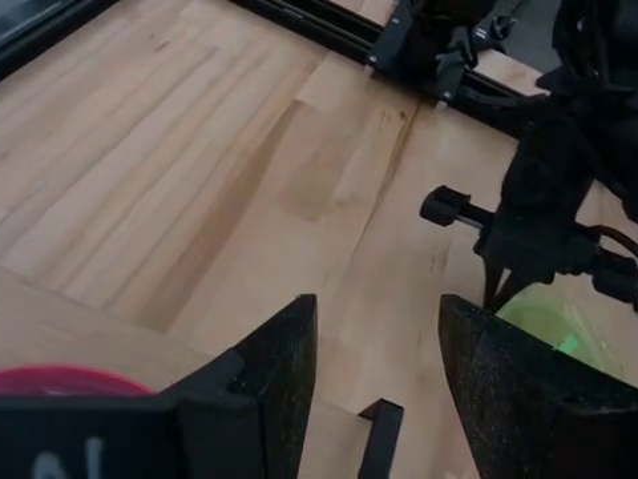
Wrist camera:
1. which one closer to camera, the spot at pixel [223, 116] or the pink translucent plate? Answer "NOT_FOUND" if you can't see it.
pink translucent plate
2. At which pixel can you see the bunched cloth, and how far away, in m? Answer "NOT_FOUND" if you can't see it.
NOT_FOUND
